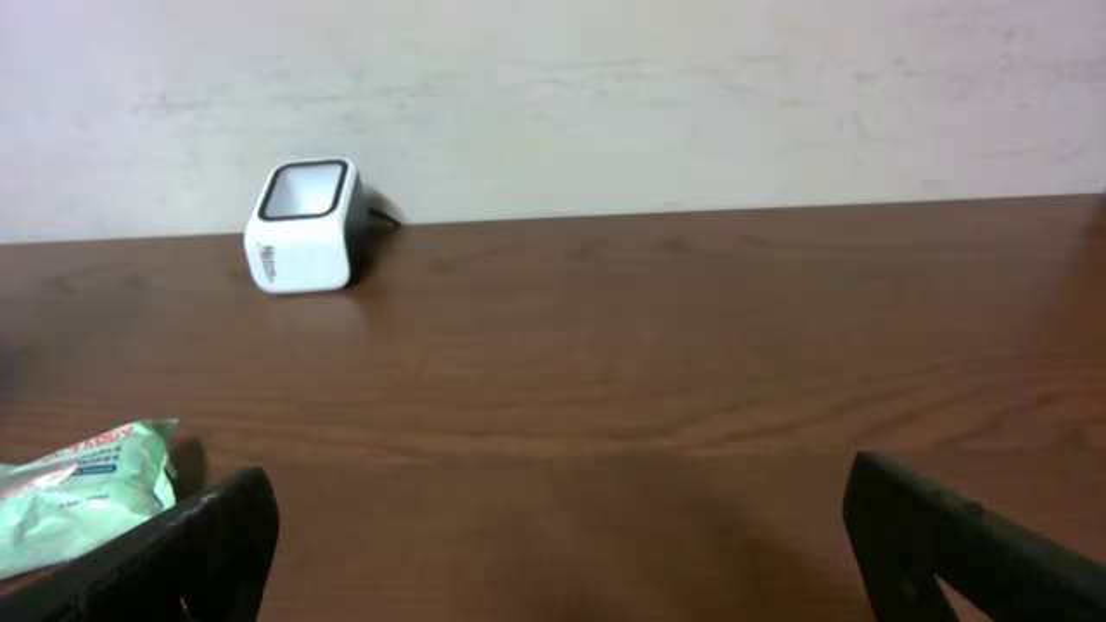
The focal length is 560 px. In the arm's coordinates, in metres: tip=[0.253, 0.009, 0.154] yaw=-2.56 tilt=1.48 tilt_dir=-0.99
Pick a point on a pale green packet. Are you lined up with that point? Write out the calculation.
Pale green packet: pixel (78, 495)
Spot straight below the gripper: below the picture
Error right in the picture ≈ -0.240 m
Error up in the picture ≈ 0.126 m
Picture right, in the arm's axes = (cos(yaw), sin(yaw)) = (cos(-2.56), sin(-2.56)) = (-0.836, -0.549)
Picture up, in the arm's axes = (-sin(yaw), cos(yaw)) = (0.549, -0.836)
Move = error right * picture right + error up * picture up = -0.240 * (-0.836, -0.549) + 0.126 * (0.549, -0.836) = (0.270, 0.026) m
Target = tip + move = (0.253, 0.009) + (0.270, 0.026) = (0.523, 0.035) m
Distance to move = sqrt(0.270^2 + 0.026^2) = 0.271 m
Lined up (within 0.02 m)? 0.271 >= 0.02, so no
